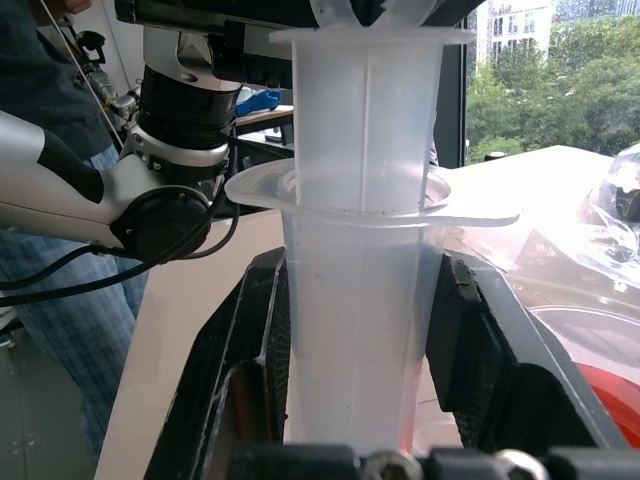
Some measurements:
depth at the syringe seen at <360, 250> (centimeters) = 8
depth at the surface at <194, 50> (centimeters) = 20
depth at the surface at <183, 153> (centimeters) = 26
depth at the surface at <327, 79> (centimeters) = 7
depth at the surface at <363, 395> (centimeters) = 9
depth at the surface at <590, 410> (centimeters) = 5
